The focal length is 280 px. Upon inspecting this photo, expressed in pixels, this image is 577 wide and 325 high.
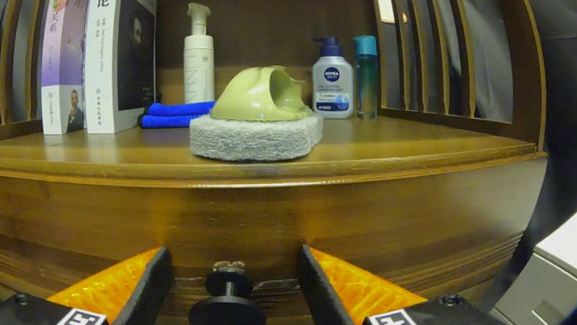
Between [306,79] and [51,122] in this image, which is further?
[306,79]

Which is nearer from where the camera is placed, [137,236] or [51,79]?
[137,236]

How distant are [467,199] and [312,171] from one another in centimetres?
11.4

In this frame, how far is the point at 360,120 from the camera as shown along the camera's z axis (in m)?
0.371

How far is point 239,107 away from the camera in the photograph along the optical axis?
0.495 ft

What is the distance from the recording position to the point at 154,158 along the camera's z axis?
0.148m

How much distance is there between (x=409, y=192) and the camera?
0.491 feet

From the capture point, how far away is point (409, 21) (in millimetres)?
365

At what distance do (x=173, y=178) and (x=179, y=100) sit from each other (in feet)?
1.164

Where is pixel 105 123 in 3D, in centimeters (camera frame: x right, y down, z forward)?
(-19.1, -4.5, 24.8)

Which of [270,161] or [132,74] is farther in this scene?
[132,74]

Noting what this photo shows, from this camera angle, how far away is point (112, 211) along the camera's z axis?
0.127 metres

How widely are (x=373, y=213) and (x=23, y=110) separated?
1.282ft

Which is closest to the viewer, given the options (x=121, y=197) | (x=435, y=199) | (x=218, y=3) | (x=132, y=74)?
(x=121, y=197)

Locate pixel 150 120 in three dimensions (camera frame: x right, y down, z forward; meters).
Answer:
(-0.153, -0.053, 0.285)

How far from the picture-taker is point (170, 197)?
5.09 inches

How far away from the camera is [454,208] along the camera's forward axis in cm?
16.0

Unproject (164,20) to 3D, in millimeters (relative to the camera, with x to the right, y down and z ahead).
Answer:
(-211, -288, 401)

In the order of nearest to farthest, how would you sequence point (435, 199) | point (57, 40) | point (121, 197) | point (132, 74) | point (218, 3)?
point (121, 197)
point (435, 199)
point (57, 40)
point (132, 74)
point (218, 3)

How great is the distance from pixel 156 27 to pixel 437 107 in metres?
0.476

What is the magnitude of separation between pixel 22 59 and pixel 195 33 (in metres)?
0.249

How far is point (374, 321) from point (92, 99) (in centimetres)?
31.7

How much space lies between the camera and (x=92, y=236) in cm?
12.8
